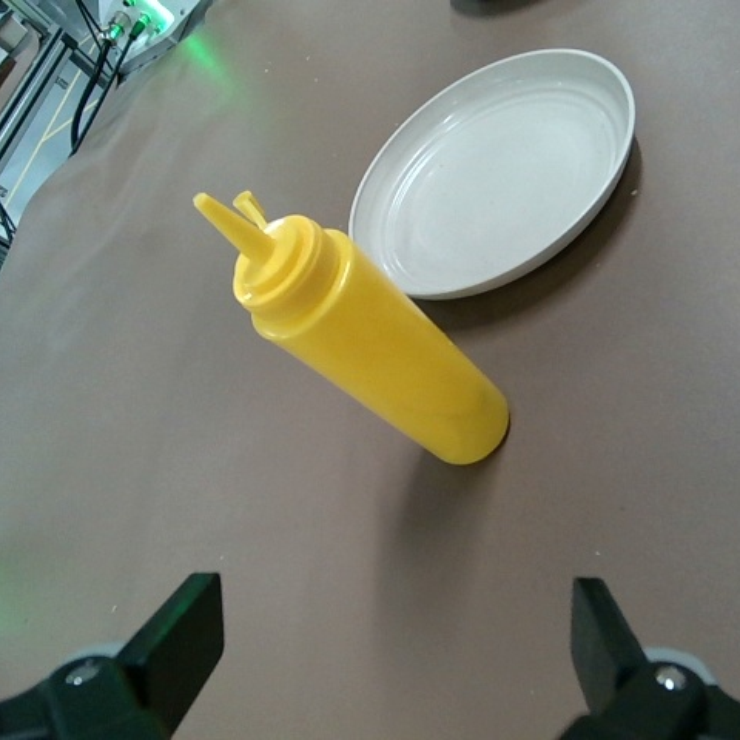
How far must the jaws travel forward to reach the level of the yellow squeeze bottle?
Answer: 50 millimeters
Where does the yellow squeeze bottle sit laterally compared with the fingertips?
Answer: 32 millimeters left
